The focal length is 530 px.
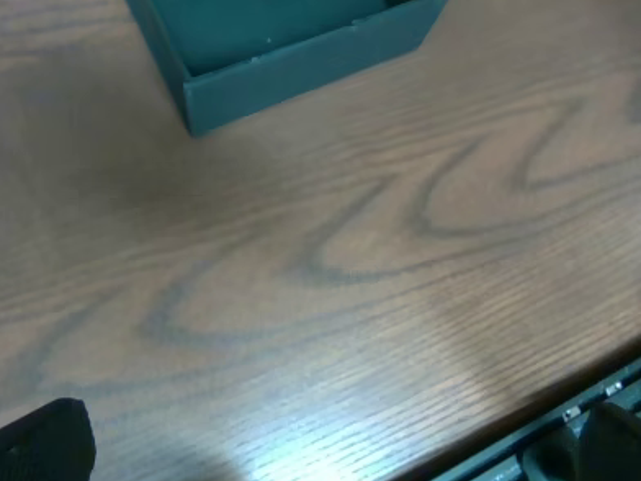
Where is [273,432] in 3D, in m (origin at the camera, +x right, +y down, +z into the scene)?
(-0.032, 0.133, 0.367)

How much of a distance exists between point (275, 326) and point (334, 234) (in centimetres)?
8.1

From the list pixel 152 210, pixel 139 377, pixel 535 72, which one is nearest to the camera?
pixel 139 377

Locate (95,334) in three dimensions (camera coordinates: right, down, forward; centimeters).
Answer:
(-15.2, 6.4, 36.2)

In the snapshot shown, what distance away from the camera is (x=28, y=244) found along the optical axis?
367 mm

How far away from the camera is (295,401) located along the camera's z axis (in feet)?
1.224

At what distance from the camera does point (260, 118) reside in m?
0.412

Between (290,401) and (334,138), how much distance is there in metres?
0.201

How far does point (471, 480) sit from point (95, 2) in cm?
44.9

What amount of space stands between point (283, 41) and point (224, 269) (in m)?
0.189

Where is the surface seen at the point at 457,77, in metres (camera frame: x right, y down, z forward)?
(0.116, -0.138, 0.447)

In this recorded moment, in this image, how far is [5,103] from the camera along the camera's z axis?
0.384m

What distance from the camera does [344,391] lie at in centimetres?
38.0

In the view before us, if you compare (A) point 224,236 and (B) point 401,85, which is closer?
(A) point 224,236

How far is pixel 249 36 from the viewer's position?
42.3cm

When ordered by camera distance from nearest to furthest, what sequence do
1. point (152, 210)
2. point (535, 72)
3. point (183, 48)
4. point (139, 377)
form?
point (139, 377), point (152, 210), point (183, 48), point (535, 72)

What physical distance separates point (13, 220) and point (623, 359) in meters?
0.471

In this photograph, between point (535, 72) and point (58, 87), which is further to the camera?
point (535, 72)

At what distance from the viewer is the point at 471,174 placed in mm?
431

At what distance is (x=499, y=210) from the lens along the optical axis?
429 mm

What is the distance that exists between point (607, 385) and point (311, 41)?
328 millimetres

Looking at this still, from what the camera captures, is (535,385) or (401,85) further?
(401,85)

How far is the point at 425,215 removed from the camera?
0.417 meters
